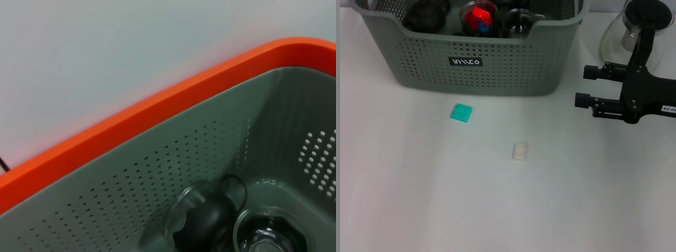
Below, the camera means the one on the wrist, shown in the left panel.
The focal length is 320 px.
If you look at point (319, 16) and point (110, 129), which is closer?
point (110, 129)

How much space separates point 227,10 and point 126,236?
22.5cm

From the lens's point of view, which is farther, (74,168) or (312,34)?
(312,34)

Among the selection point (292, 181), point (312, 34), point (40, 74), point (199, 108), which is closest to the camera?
point (40, 74)

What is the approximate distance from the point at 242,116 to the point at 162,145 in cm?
8.4

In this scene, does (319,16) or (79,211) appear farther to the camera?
(319,16)

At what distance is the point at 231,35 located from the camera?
0.822ft

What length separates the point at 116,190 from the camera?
10.35 inches

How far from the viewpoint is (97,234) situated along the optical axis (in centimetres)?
28.5

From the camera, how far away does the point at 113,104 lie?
0.226 metres

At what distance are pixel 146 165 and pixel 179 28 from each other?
4.45 inches

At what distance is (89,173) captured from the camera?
23.4 centimetres

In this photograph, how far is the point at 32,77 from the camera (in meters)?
0.185

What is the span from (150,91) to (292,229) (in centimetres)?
20.5

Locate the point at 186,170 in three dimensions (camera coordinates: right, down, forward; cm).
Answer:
(2.1, 4.0, 30.3)

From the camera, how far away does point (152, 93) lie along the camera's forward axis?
0.239 metres

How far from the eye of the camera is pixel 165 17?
0.209 meters

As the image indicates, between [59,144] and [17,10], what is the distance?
0.291ft

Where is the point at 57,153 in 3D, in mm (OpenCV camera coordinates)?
(-70, 17, 211)

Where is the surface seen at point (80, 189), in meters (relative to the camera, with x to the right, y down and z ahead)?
(-0.062, 0.045, 0.238)

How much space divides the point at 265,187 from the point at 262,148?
6.6 centimetres

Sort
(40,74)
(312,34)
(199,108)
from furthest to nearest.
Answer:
(312,34) → (199,108) → (40,74)

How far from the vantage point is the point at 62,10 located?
0.567ft
